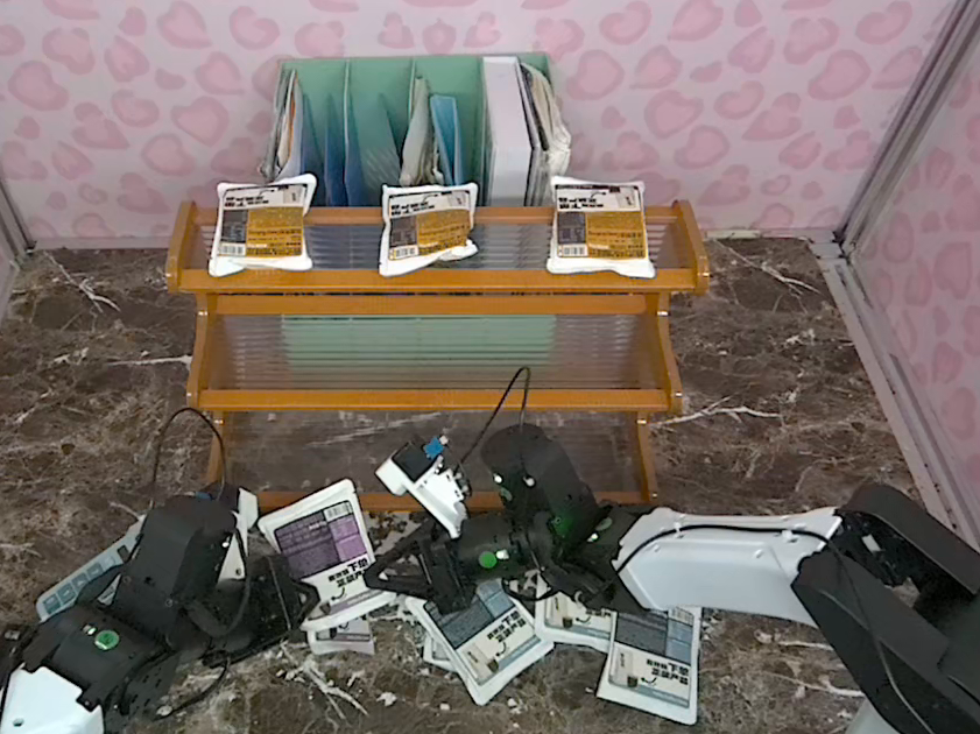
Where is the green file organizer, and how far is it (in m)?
(498, 125), 0.976 m
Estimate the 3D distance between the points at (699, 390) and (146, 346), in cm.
70.0
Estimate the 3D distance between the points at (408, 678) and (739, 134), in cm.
79.8
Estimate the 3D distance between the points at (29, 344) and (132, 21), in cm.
43.0
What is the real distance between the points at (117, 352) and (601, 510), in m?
0.669
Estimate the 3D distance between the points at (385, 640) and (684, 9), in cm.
78.2
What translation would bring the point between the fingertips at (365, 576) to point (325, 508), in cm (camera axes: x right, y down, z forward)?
-3.9, -5.7, 2.7
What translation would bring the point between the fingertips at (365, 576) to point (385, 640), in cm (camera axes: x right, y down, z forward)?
1.8, 8.3, 6.2
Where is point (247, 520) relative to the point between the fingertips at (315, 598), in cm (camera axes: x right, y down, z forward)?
-5.7, -8.1, -3.6
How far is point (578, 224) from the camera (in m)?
0.820
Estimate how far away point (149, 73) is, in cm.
107.5
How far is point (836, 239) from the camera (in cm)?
126.4
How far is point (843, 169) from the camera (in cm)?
119.8
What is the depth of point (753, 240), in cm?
124.6
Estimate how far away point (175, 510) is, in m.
0.648
